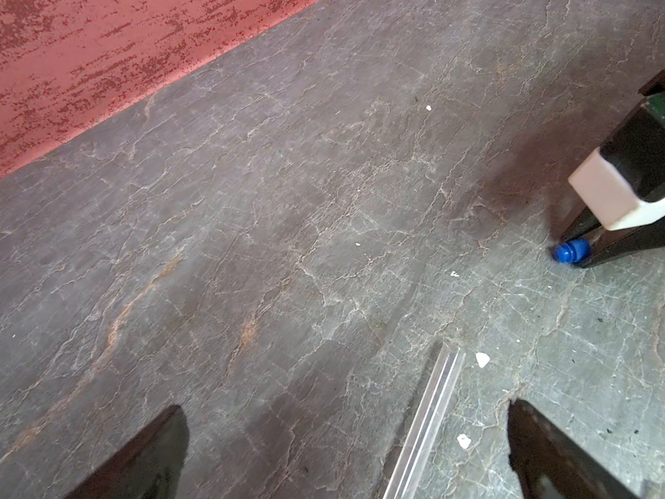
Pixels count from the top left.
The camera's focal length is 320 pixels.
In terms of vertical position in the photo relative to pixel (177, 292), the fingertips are further down.
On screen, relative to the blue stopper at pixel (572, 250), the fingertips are lower.
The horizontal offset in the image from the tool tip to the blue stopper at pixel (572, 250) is 16.4 cm right.
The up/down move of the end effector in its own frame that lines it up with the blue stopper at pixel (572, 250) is 2.8 cm down.
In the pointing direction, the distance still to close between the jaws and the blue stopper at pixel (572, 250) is 14.4 cm.
